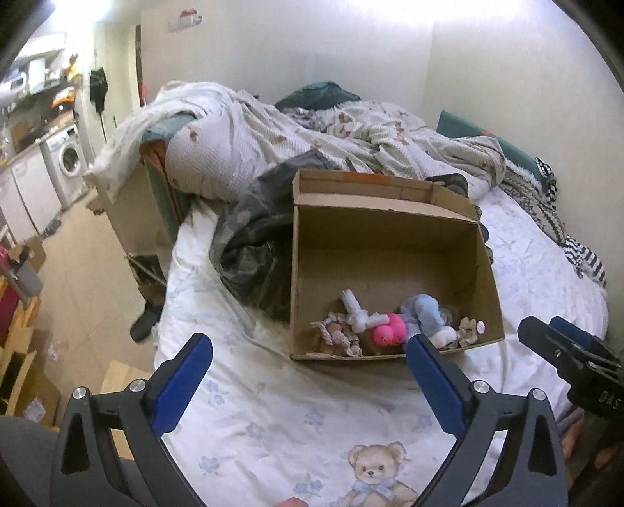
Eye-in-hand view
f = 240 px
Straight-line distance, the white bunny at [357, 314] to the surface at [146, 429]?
29.3 centimeters

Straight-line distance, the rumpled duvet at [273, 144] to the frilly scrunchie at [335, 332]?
47.3 centimeters

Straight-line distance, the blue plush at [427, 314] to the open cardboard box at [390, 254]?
13.6 centimeters

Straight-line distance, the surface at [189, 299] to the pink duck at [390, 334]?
31.0 centimeters

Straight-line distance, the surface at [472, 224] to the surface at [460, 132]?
130.5 centimeters

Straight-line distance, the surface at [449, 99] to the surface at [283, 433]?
196.9 centimeters

